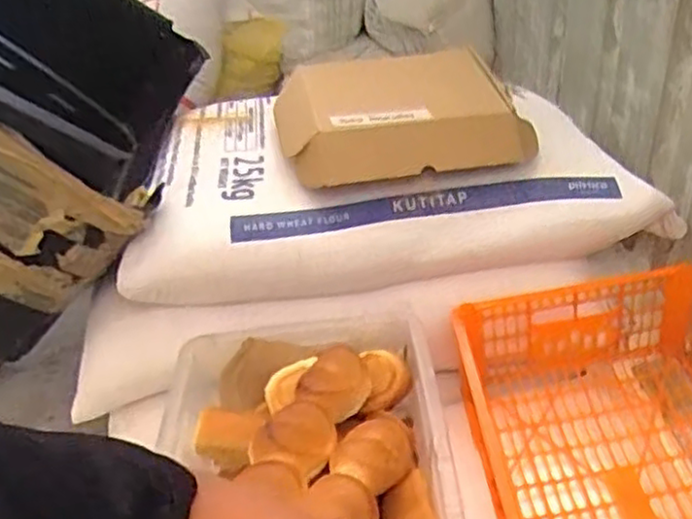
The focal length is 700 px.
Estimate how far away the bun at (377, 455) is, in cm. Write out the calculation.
Endpoints: (332, 473), (391, 415)
Physical span ≈ 8.4 cm
Span in the image = √((391 − 332)² + (473 − 415)²) = 83 px
Depth = focal length × physical span / span in the image = 700 × 8.4 / 83 = 70.8 cm
